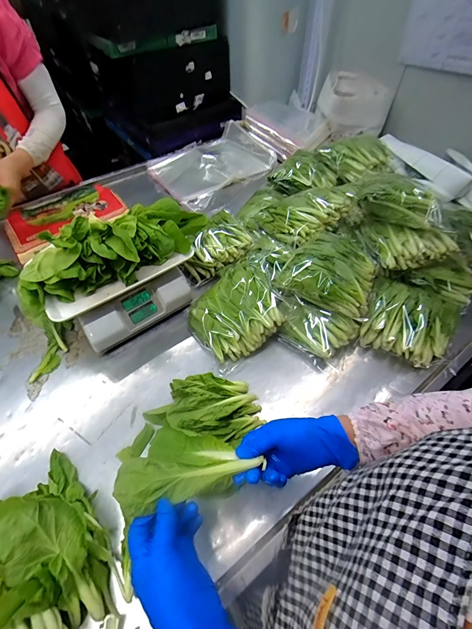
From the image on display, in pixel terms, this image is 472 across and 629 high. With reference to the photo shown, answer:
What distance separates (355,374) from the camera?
23.95 inches

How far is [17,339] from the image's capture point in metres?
0.657

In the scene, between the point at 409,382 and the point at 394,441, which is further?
the point at 409,382

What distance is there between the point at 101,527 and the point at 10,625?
0.127 metres

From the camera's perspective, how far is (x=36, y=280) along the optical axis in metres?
0.527

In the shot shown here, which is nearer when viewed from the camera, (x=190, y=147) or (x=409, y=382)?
(x=409, y=382)

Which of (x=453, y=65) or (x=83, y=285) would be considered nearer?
(x=83, y=285)

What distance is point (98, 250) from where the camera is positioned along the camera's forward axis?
0.515 m

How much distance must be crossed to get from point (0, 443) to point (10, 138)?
0.766m

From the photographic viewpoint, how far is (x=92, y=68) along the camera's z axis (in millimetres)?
1281

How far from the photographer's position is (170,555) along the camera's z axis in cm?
29.1

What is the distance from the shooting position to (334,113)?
3.465 feet

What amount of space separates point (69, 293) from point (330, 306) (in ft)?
1.647

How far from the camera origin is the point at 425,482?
0.701 feet

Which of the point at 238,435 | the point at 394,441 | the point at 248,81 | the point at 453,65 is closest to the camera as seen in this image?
the point at 394,441

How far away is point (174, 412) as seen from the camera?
19.63 inches

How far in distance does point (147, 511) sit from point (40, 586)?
0.547 feet

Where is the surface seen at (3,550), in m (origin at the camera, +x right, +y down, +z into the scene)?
(-0.284, 0.288, 0.363)

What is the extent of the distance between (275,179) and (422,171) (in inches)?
20.61

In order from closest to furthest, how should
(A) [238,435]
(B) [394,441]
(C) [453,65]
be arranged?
(B) [394,441] → (A) [238,435] → (C) [453,65]

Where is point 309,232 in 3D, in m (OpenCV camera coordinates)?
(0.174, -0.193, 0.700)

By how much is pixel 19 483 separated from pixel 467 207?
132.1 cm

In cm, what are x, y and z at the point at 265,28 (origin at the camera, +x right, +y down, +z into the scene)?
(10.5, -103.2, 107.1)
